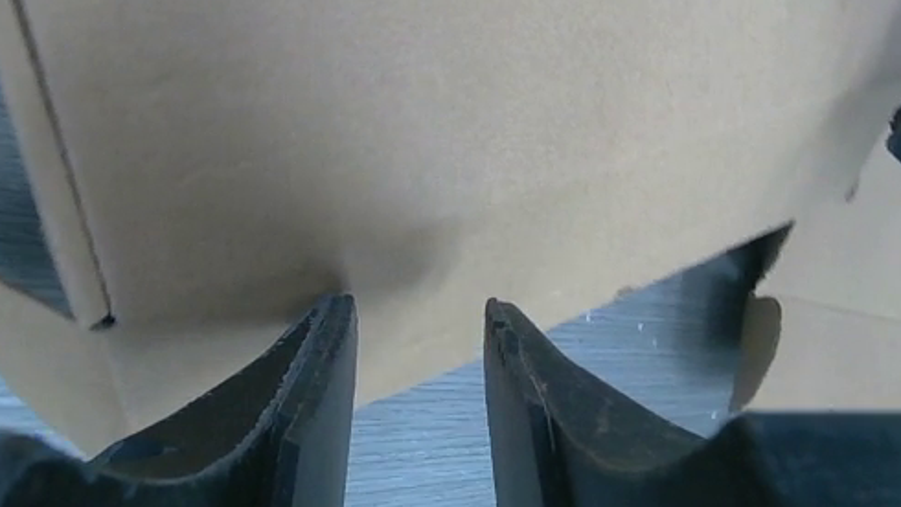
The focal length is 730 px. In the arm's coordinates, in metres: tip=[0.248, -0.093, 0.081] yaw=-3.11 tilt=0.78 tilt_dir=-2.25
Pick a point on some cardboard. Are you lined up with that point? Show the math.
Cardboard: pixel (425, 50)
Going straight down, the gripper lands at: (400, 300)
Offset right in the picture ≈ 0.003 m
Offset up in the picture ≈ 0.053 m
Picture right, in the arm's axes = (cos(yaw), sin(yaw)) = (cos(-3.11), sin(-3.11)) = (-1.000, -0.032)
Picture up, in the arm's axes = (-sin(yaw), cos(yaw)) = (0.032, -1.000)
Move = offset right · picture right + offset up · picture up = 0.003 · (-1.000, -0.032) + 0.053 · (0.032, -1.000) = (-0.001, -0.053) m
Target = tip + move = (0.248, -0.093) + (-0.001, -0.053) = (0.247, -0.146) m
Distance to move = √((-0.001)² + (-0.053)²) = 0.053 m
Lined up (within 0.02 m)? 0.053 ≥ 0.02, so no
